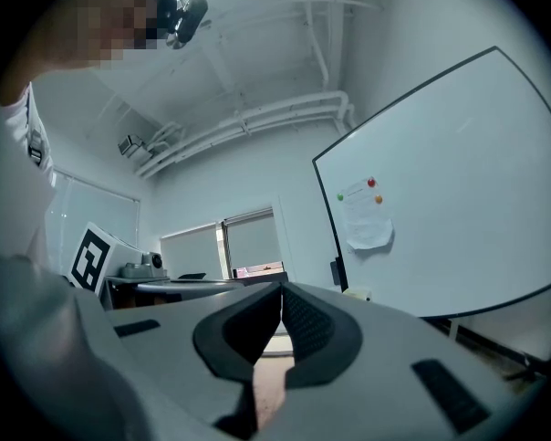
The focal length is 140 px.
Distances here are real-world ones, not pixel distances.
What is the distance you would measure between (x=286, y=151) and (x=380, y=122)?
1382 millimetres

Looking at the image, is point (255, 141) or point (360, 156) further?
point (255, 141)

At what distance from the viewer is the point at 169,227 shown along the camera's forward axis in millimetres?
1940

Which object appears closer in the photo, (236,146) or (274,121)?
(274,121)

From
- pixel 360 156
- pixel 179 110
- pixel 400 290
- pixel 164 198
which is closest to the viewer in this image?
pixel 400 290

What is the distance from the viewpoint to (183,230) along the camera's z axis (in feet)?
6.106

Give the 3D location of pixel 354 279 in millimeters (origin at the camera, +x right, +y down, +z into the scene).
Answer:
(377, 287, 580)

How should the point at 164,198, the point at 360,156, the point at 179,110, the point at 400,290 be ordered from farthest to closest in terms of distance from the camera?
the point at 164,198 > the point at 179,110 > the point at 360,156 > the point at 400,290

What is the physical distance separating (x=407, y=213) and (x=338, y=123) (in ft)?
5.824

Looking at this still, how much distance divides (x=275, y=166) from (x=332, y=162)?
3.697 feet

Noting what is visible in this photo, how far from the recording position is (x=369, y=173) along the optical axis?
512 millimetres

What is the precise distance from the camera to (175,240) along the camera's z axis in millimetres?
1977

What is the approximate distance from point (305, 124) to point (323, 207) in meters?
1.261

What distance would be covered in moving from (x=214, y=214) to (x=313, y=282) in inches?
58.29

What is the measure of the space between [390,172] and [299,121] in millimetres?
1796

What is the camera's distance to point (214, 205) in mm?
1783

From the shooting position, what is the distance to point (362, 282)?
1.781 feet

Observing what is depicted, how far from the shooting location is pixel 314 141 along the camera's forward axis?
164.8 centimetres

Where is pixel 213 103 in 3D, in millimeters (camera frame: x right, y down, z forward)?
(-861, -1604, 1467)

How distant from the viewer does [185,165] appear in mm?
2007

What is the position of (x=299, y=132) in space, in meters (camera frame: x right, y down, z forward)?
(0.331, -1.217, 1.703)

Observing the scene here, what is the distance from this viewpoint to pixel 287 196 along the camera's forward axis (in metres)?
1.578

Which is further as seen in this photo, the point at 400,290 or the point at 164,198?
the point at 164,198
